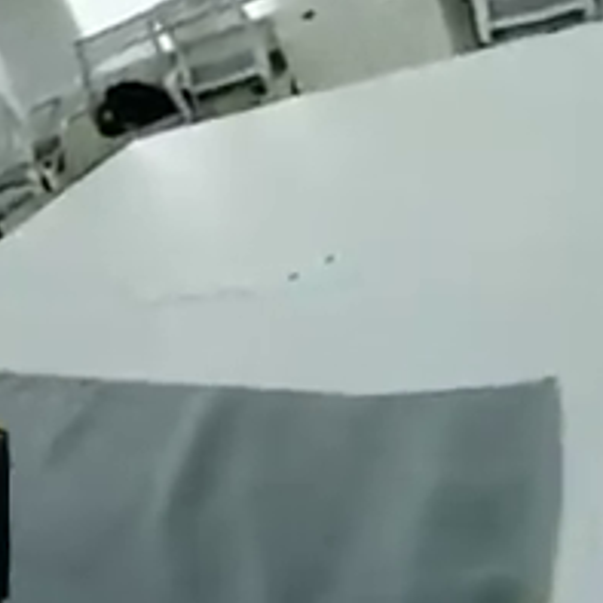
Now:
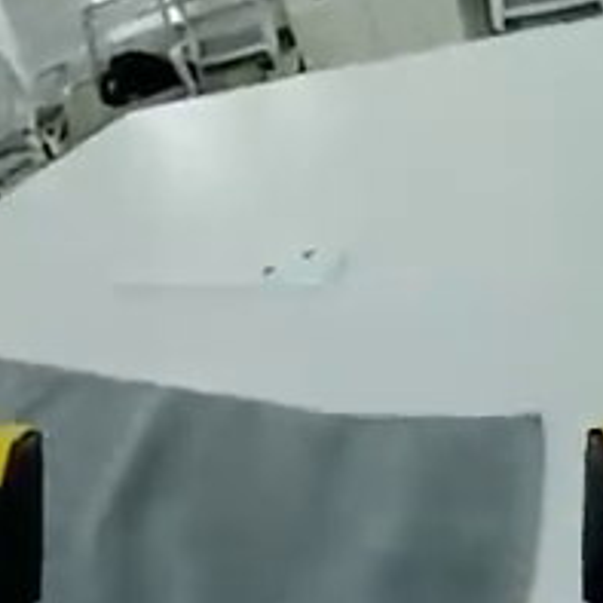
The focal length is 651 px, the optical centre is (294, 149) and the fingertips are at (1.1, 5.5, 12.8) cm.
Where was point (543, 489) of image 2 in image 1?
[562, 442]
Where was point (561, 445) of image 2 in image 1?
[574, 405]
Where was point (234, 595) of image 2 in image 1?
[284, 572]
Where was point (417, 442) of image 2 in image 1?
[446, 413]
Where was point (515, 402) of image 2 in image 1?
[529, 372]
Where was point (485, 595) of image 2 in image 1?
[521, 541]
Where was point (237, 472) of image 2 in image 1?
[284, 456]
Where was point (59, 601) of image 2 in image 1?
[130, 586]
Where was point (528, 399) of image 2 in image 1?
[539, 368]
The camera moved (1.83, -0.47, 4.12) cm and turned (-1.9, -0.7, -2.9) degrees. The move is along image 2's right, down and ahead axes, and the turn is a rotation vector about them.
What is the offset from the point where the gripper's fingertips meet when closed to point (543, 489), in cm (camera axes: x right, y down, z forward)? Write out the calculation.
Match in image 1: (562, 442)
Lens distortion: too large to triangulate
Depth by eye ≈ 23.9 cm
Right of the camera ≈ 10.7 cm
Down from the camera ≈ 14.7 cm
From the fingertips = (right, down, depth) - fingertips = (10.7, 14.7, 23.9) - (1.1, 5.5, 12.8) = (9.6, 9.2, 11.1) cm
Between the fingers? no
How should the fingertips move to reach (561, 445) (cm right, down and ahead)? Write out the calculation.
Match in image 1: (574, 405)
Lens distortion: noticeable, but triangulation still works here
Corrected for the turn = (574, 405) rotated by (1.9, 0.7, 2.9) degrees = (567, 395)
Parallax in y = 395 - 445 = -50 px
Pixels from centre = 395 - 149 = 246 px
Depth = (focal length * move down - pixels from centre * move ahead) / parallax = (651 * (-0.47) - 246 * 4.12) / (-50) = (-305.97 - 1013.52) / (-50) = -1319.49 / (-50) = 26.4 cm
Right of the camera ≈ 12.5 cm
Down from the camera ≈ 13.9 cm
From the fingertips = (right, down, depth) - fingertips = (12.5, 13.9, 26.4) - (1.1, 5.5, 12.8) = (11.4, 8.4, 13.6) cm
Between the fingers? no
